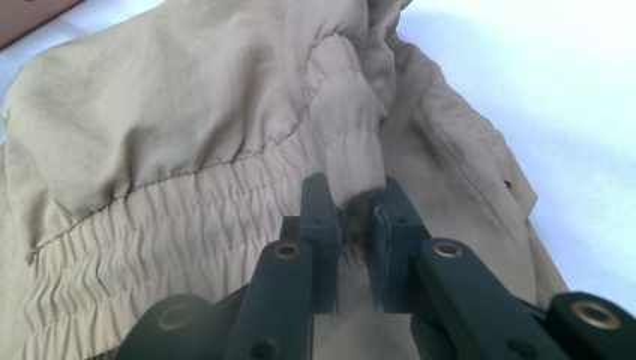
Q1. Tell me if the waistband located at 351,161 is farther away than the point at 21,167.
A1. No

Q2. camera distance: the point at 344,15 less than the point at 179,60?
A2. Yes

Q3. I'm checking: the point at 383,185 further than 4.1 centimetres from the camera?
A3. Yes

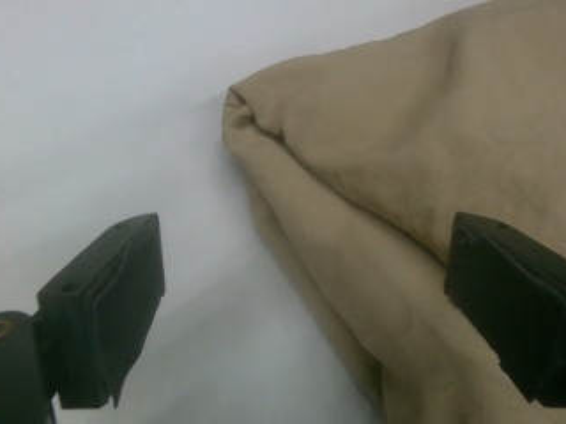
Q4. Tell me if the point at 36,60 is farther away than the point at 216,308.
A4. Yes

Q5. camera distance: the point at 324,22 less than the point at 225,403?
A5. No

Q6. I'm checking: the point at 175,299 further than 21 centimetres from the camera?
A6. No

